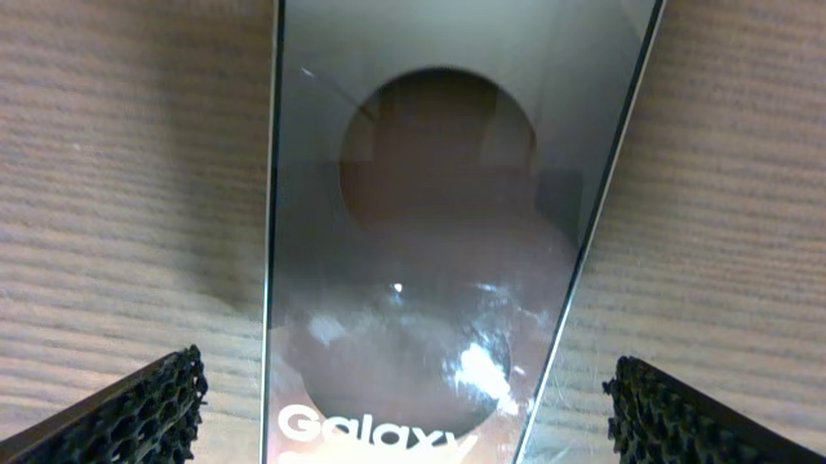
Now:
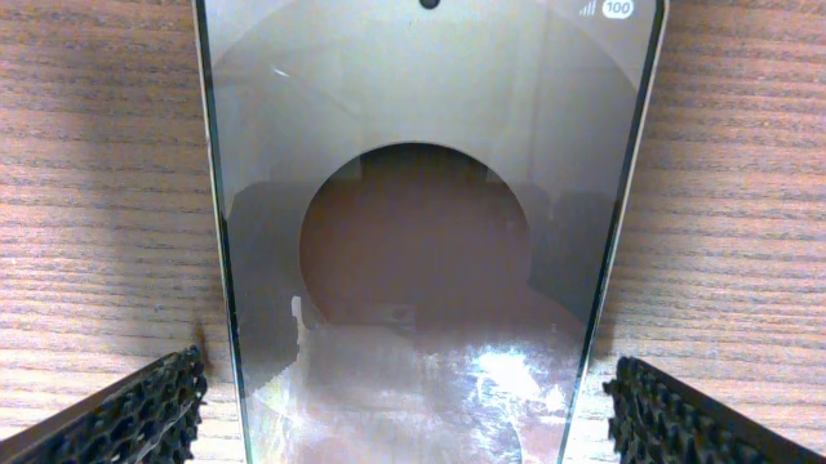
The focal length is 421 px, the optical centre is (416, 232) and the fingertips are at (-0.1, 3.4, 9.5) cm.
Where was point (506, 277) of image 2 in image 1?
[515, 197]
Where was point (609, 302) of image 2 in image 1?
[599, 239]
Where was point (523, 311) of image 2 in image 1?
[524, 232]
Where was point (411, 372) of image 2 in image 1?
[424, 281]
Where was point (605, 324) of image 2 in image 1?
[593, 259]
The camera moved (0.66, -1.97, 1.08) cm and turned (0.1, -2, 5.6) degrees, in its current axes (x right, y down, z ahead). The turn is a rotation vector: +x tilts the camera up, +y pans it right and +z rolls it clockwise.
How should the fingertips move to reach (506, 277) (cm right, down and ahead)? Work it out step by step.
In image 1: (515, 197)
Lens distortion: small
Without the rotation = (515, 197) rotated by (-0.1, 2, -5.6) degrees = (527, 187)
Parallax in y = 187 - 277 = -90 px
Pixels from centre = 187 - 232 = -45 px
Depth = (focal length * move down - pixels from centre * move ahead) / parallax = (421 * (-1.97) - (-45) * 1.08) / (-90) = (-829.37 - (-48.6)) / (-90) = -780.77 / (-90) = 8.7 cm
Right of the camera = (x - centre x) * depth / focal length = (506 - 416) * 8.7 / 421 = 1.9 cm
Down from the camera = (y - centre y) * depth / focal length = (277 - 232) * 8.7 / 421 = 0.9 cm
From the fingertips = (right, down, depth) - fingertips = (1.9, 0.9, 8.7) - (-0.1, 3.4, 9.5) = (2.0, -2.5, -0.8) cm
Between the fingers? no
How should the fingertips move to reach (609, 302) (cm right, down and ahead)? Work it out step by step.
In image 1: (599, 239)
Lens distortion: small
Without the rotation = (599, 239) rotated by (-0.1, 2, -5.6) degrees = (617, 221)
Parallax in y = 221 - 302 = -81 px
Pixels from centre = 221 - 232 = -11 px
Depth = (focal length * move down - pixels from centre * move ahead) / parallax = (421 * (-1.97) - (-11) * 1.08) / (-81) = (-829.37 - (-11.88)) / (-81) = -817.49 / (-81) = 10.1 cm
Right of the camera = (x - centre x) * depth / focal length = (609 - 416) * 10.1 / 421 = 4.6 cm
Down from the camera = (y - centre y) * depth / focal length = (302 - 232) * 10.1 / 421 = 1.7 cm
From the fingertips = (right, down, depth) - fingertips = (4.6, 1.7, 10.1) - (-0.1, 3.4, 9.5) = (4.7, -1.7, 0.6) cm
Between the fingers? maybe
